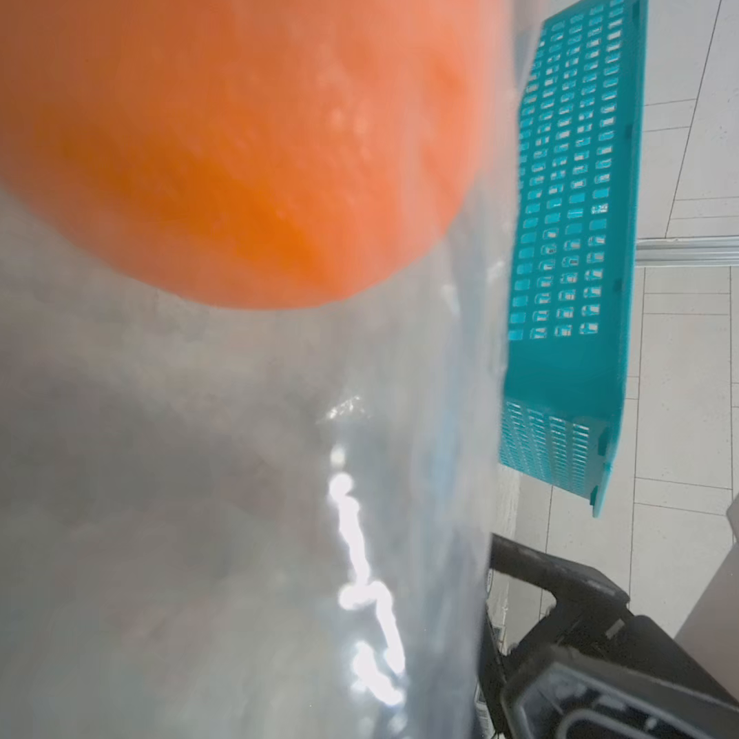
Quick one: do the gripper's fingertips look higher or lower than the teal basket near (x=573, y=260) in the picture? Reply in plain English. In the picture, the gripper's fingertips appear lower than the teal basket near (x=573, y=260).
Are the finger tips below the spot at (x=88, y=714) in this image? No.
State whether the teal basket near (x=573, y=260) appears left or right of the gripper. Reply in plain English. To center on the teal basket, the arm must translate right.
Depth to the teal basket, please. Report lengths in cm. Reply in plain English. From where the picture was taken, the teal basket is about 26.2 cm away.
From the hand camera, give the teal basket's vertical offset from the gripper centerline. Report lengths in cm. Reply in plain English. Looking through the wrist camera, the vertical separation between the gripper's forward line and the teal basket is 3.7 cm up.
